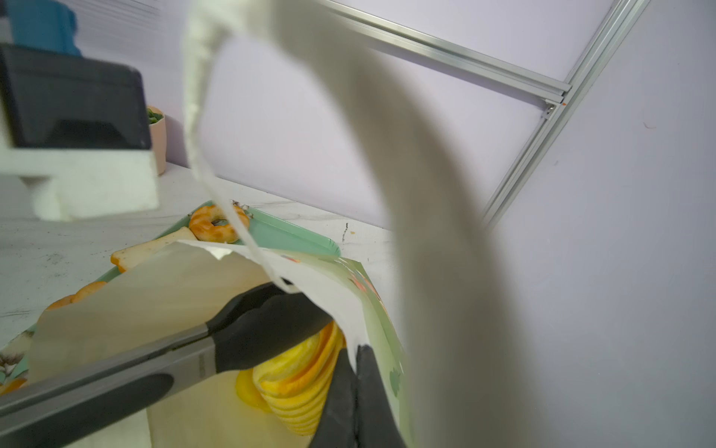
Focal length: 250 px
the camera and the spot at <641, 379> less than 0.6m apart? yes
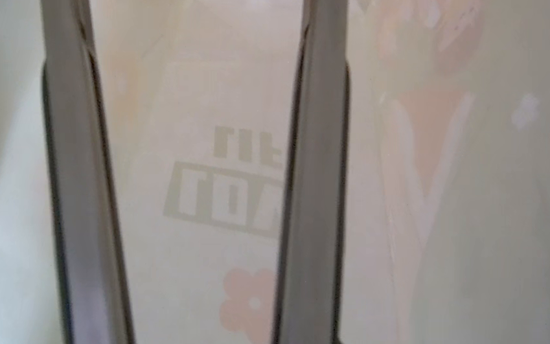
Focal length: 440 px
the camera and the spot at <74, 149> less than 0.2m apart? yes
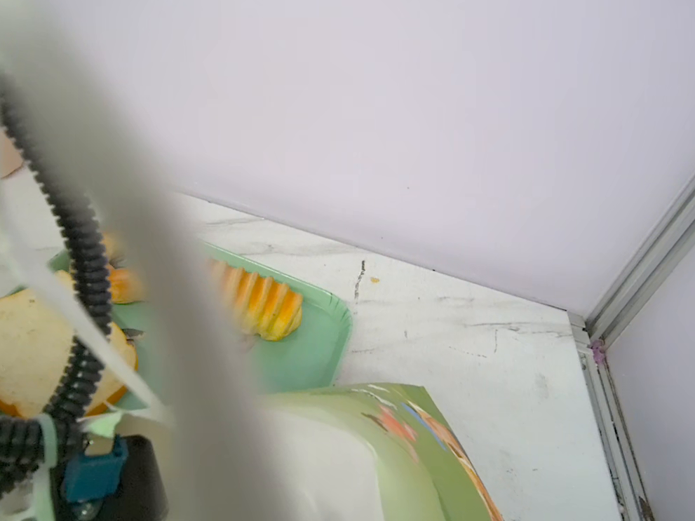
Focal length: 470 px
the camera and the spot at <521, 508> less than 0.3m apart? no
